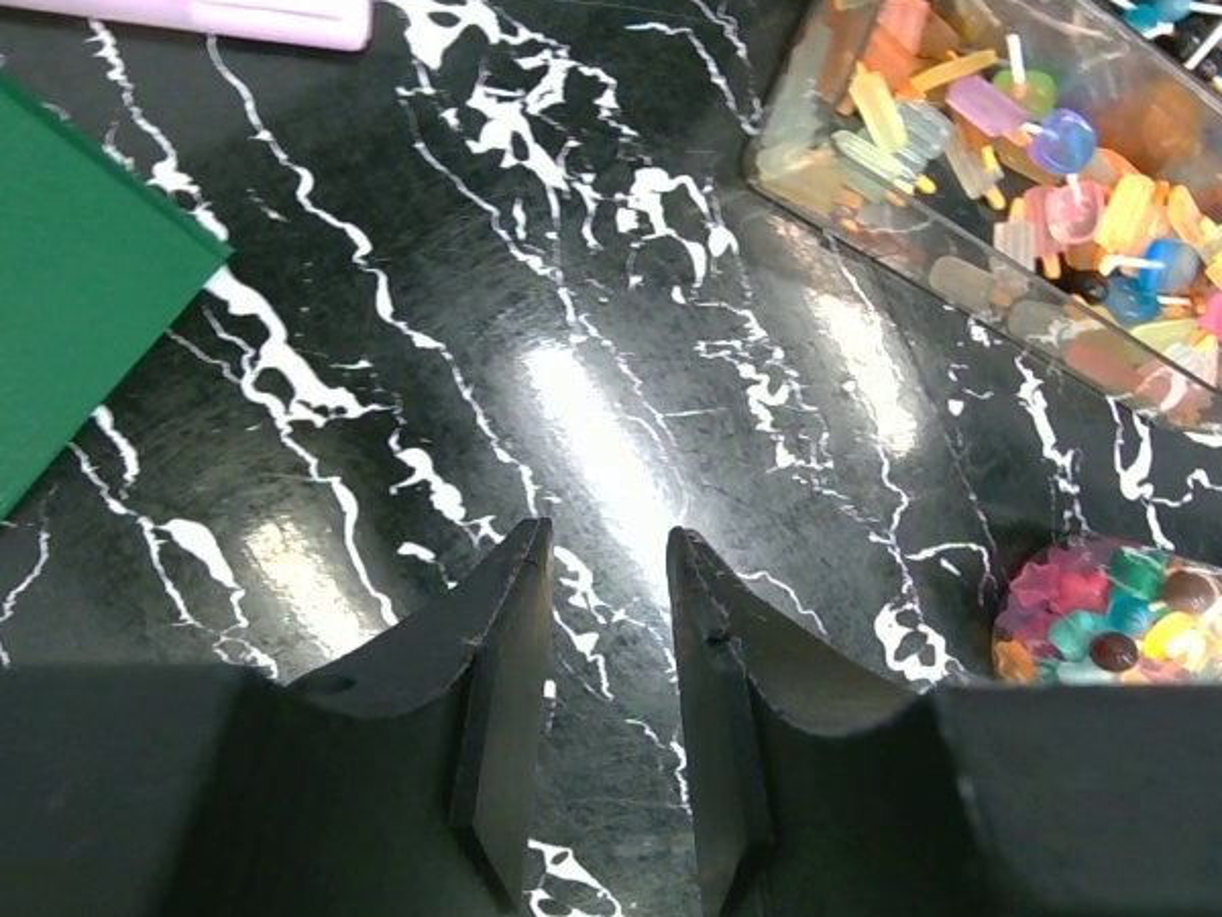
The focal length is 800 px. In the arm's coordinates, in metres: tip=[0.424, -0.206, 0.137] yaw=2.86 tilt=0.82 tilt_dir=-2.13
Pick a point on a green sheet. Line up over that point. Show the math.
Green sheet: pixel (86, 261)
Where the gripper would land: (509, 468)
Error right in the picture ≈ -0.119 m
Error up in the picture ≈ 0.060 m
Picture right, in the arm's axes = (cos(yaw), sin(yaw)) = (cos(2.86), sin(2.86)) = (-0.961, 0.278)
Picture up, in the arm's axes = (-sin(yaw), cos(yaw)) = (-0.278, -0.961)
Move = error right × picture right + error up × picture up = -0.119 × (-0.961, 0.278) + 0.060 × (-0.278, -0.961) = (0.098, -0.091) m
New position = tip + move = (0.424, -0.206) + (0.098, -0.091) = (0.522, -0.297) m
Distance to move = √(0.098² + (-0.091)²) = 0.134 m
Already lined up (within 0.02 m)? 0.134 ≥ 0.02, so no
